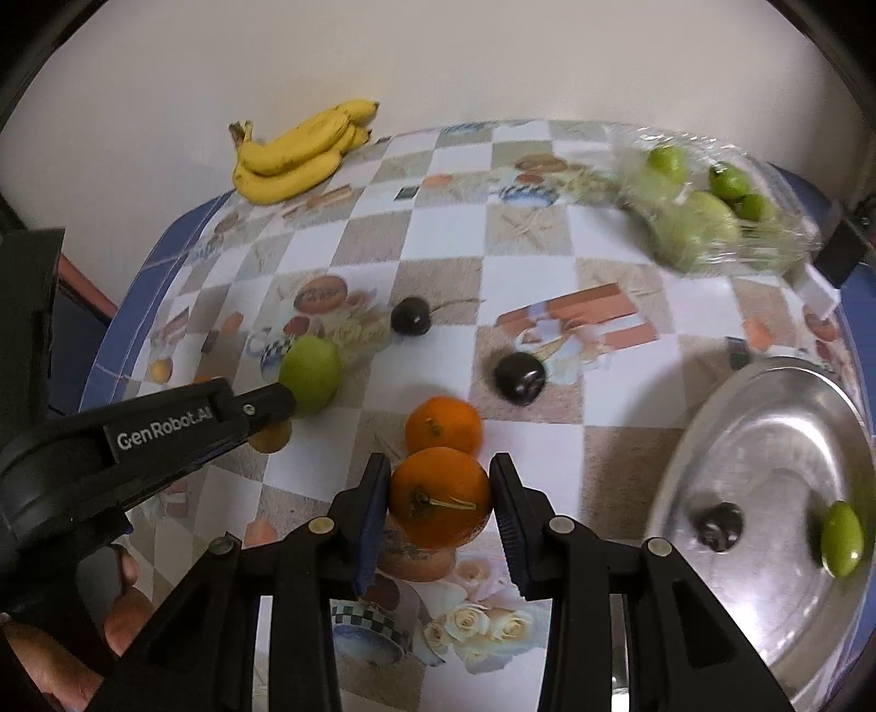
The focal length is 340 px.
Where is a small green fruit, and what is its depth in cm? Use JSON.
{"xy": [311, 364], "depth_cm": 19.2}
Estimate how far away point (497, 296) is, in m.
0.217
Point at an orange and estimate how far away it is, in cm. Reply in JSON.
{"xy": [439, 491], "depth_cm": 10.2}
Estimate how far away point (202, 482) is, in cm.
21.4
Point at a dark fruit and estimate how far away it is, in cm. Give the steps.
Location: (518, 374)
Edge pixels: (499, 362), (540, 392)
Size in pixels = √((540 − 499)² + (392 − 362)²) = 51 px
Physical size ≈ 2.7 cm
Depth = focal length × physical size ÷ size in pixels = 340 × 2.7 ÷ 51 = 18.0 cm
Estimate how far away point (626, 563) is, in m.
0.065
